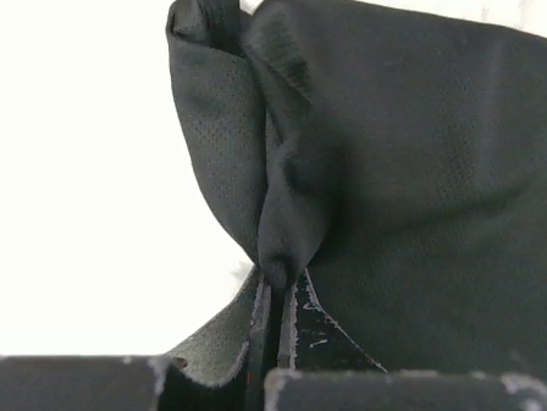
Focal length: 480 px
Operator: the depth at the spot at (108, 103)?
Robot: Around 16.2 centimetres
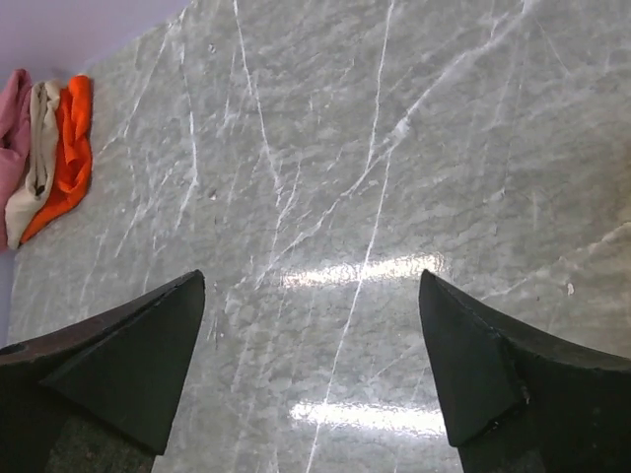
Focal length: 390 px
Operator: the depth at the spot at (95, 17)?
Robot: Around 55.8 centimetres
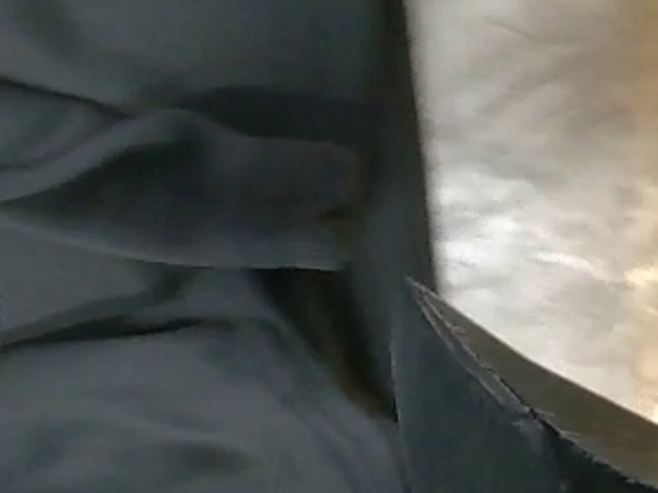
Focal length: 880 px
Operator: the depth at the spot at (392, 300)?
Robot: Around 21.2 centimetres
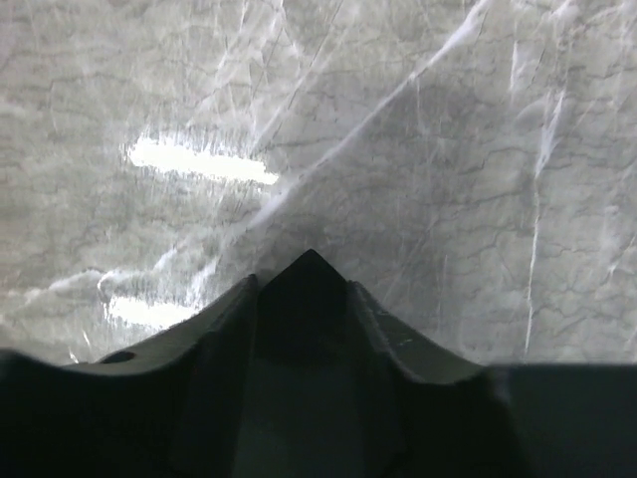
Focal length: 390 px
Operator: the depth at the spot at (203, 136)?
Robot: Around 14.1 centimetres
